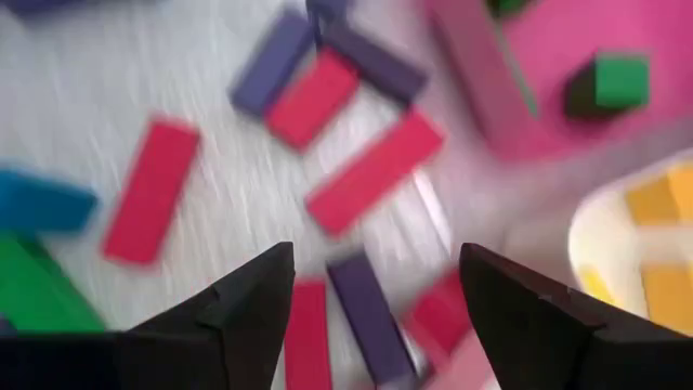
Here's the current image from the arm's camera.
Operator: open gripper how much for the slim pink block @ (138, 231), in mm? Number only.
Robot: 30
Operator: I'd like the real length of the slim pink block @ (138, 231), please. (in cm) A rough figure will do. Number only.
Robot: 9
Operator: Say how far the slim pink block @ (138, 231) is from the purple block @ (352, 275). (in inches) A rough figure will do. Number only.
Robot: 5
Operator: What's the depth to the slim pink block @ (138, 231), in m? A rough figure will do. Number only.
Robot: 0.21
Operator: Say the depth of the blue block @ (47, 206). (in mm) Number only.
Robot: 189
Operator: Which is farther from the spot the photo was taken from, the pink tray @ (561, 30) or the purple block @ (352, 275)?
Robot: pink tray
